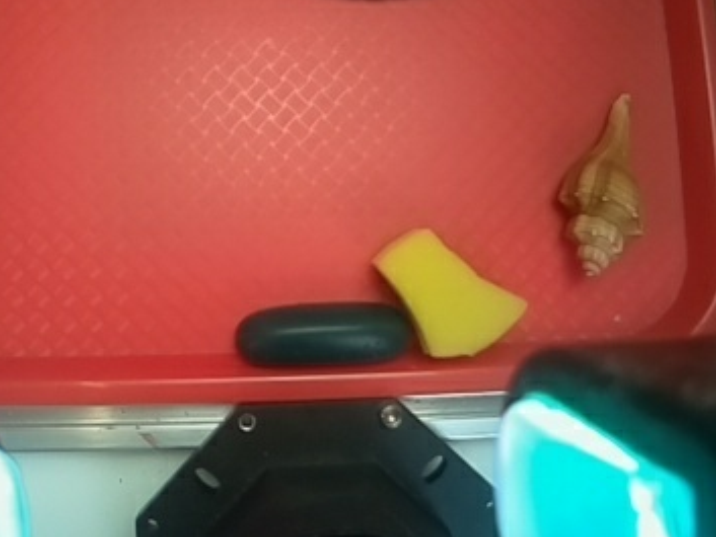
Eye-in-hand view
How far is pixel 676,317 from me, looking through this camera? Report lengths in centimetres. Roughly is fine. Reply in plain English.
The camera is separated from pixel 676,317 by 32 cm.

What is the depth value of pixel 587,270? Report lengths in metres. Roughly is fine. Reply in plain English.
Pixel 587,270 appears at a camera distance of 0.31 m.

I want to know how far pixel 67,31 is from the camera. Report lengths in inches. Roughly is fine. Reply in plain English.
Pixel 67,31 has a depth from the camera of 11 in.

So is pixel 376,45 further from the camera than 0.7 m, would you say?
No

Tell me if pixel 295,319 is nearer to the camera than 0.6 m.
Yes

